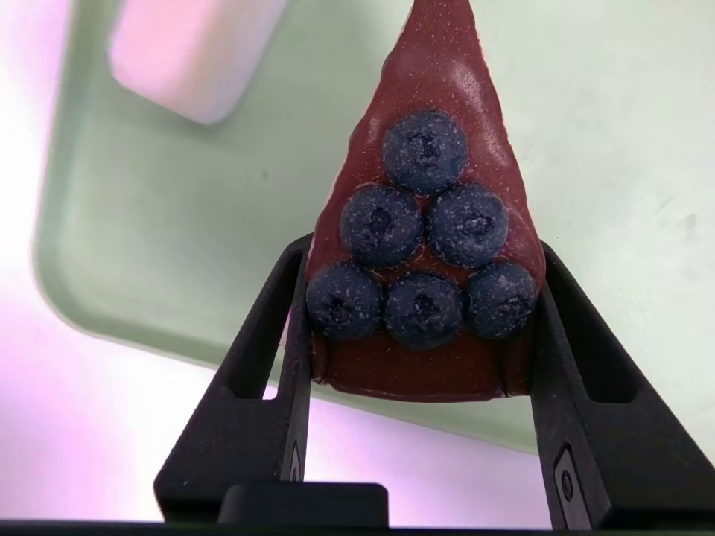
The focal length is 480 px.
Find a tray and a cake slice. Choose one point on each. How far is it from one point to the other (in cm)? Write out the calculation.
Tray: at (672, 99), depth ~ 19.8 cm
Cake slice: at (424, 274), depth ~ 10.0 cm
Difference across the image ~ 13.5 cm
Depth difference = 19.8 - 10.0 = 9.8 cm
Total distance = sqrt(difference across the image**2 + depth difference**2) = sqrt(13.5**2 + 9.8**2) = 16.7 cm
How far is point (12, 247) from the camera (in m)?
0.222
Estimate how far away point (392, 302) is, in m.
0.099
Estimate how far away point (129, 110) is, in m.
0.210
